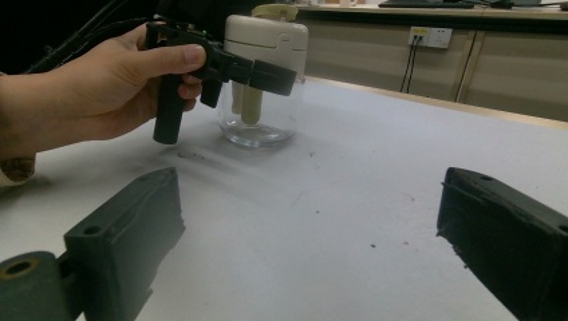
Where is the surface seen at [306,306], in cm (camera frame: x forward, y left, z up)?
(15.2, -1.2, -7.7)

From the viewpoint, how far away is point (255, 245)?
0.19 meters

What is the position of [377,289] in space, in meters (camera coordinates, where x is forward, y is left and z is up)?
(0.161, -0.052, -0.072)

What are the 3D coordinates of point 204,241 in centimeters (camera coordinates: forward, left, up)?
(19.3, 5.3, -5.4)

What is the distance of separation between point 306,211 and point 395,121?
0.21m

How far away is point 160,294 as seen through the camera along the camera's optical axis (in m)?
0.16

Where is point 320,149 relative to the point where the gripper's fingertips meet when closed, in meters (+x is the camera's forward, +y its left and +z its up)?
(0.188, -0.030, 0.018)

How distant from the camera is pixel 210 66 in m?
0.23

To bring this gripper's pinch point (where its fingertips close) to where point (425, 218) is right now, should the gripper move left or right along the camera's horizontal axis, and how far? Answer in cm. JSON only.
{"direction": "right", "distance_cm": 9.4}

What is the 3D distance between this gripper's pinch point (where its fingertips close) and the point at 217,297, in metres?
0.09

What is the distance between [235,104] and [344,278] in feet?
0.64

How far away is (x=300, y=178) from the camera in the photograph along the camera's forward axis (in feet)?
0.84

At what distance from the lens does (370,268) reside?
17.3 centimetres

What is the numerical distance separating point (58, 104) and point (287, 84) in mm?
175

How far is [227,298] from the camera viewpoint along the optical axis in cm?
15.7

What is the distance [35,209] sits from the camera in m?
0.22

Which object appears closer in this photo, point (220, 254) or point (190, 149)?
point (220, 254)

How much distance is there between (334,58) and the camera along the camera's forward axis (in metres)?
1.55

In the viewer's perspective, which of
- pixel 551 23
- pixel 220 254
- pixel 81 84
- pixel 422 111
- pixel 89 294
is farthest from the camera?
pixel 551 23

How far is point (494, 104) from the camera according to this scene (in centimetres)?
127.2

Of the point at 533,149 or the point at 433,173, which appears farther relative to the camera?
the point at 533,149

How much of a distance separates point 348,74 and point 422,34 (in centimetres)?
38.6

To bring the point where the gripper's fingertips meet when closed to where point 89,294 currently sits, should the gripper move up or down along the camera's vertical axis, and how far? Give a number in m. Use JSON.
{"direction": "down", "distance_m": 0.022}

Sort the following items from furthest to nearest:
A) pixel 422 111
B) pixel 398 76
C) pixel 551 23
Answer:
pixel 398 76 > pixel 551 23 > pixel 422 111

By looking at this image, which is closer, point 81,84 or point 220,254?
point 220,254

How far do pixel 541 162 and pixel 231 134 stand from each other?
304 mm

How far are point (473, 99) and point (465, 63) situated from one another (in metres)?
0.17
